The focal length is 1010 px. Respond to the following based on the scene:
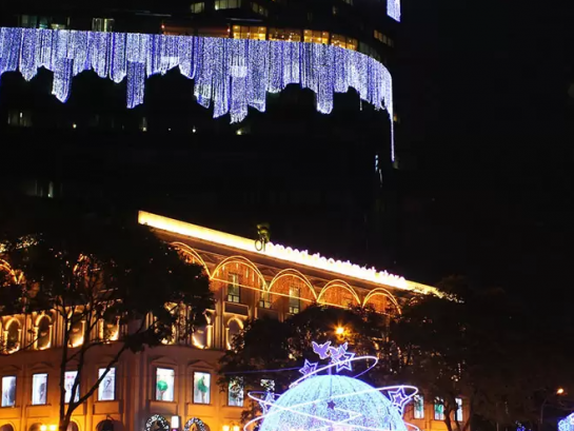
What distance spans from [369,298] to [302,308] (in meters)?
8.22

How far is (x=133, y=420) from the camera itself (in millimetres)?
57334

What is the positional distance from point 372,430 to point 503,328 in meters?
26.1

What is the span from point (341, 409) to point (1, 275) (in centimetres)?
1497

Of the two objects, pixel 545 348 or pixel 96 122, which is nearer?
pixel 545 348

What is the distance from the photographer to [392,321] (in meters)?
57.9

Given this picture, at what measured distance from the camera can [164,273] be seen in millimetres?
44003

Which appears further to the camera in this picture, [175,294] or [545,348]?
[545,348]

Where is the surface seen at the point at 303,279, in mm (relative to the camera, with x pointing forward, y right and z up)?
(69883, 1170, -4429)

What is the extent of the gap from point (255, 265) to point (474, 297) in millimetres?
15071

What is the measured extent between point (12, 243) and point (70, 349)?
66.7ft

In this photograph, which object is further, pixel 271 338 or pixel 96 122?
pixel 96 122

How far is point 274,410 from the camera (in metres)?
32.9

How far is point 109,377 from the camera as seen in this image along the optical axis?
5935 centimetres

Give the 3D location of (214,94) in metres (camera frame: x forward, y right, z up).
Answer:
(71.38, -5.05, 8.45)

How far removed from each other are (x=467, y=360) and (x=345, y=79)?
93.7 ft

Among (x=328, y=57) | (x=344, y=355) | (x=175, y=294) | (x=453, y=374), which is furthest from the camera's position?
(x=328, y=57)

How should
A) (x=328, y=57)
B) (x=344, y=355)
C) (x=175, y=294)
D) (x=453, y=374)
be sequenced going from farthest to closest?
(x=328, y=57)
(x=453, y=374)
(x=175, y=294)
(x=344, y=355)

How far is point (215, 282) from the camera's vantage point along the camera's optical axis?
6268 centimetres

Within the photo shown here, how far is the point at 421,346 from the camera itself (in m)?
55.6

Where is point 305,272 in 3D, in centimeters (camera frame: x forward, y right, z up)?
(7013, 132, -393)

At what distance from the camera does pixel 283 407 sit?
3233 centimetres

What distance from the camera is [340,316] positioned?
189 feet
